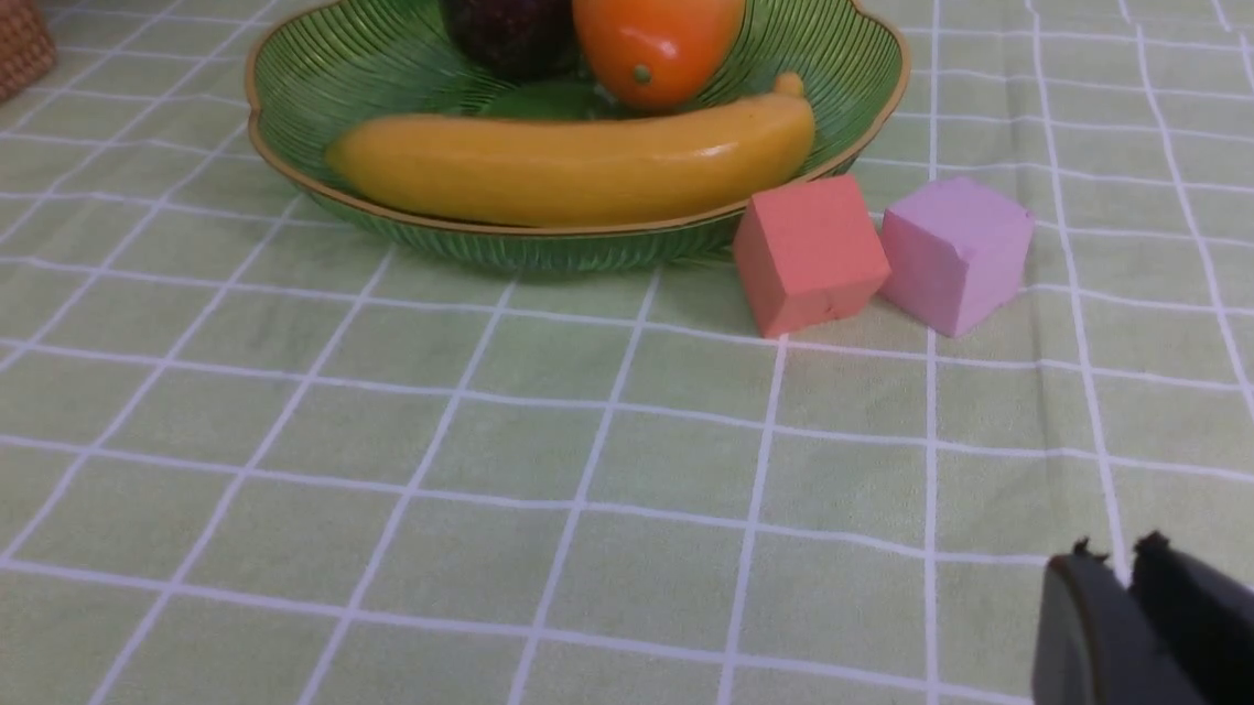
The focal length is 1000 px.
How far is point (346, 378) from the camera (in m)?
0.311
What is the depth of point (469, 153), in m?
0.338
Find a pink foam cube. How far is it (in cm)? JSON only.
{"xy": [957, 231], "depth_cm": 30.8}
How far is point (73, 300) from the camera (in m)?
0.338
